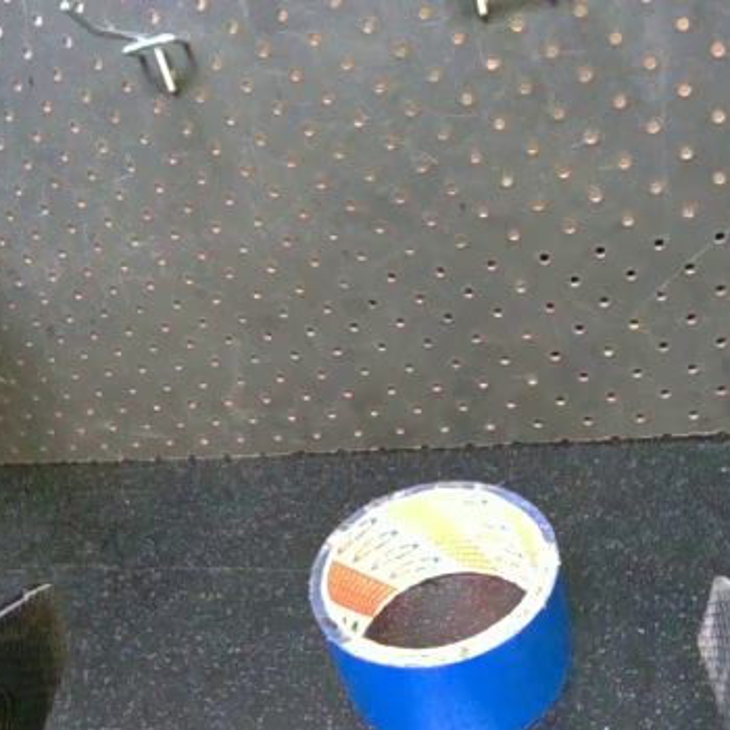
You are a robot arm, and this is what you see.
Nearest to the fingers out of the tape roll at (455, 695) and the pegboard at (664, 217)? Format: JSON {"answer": "tape roll"}
